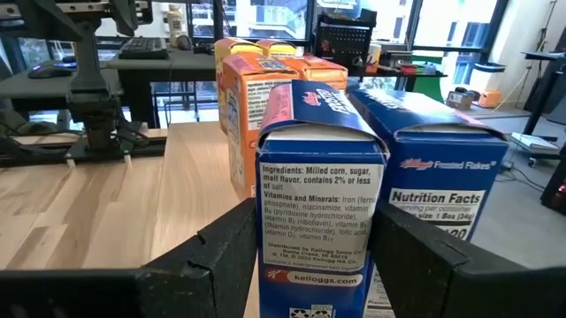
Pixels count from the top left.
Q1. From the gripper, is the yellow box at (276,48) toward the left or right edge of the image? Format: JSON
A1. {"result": "left"}

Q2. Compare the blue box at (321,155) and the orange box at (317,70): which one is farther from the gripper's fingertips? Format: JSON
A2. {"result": "orange box"}

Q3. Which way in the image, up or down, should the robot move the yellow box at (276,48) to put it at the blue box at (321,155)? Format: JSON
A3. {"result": "down"}

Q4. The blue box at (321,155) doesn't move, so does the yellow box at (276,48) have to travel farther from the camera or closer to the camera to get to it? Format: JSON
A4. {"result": "closer"}

